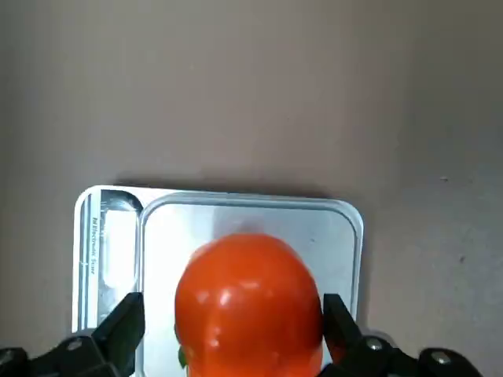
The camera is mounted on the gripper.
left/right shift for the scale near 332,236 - Right: 0.062 metres.
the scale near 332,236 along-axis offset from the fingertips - 0.052 metres.
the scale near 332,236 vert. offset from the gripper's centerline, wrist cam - Up: 0.017 metres.
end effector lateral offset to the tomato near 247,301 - Right: 0.007 metres.
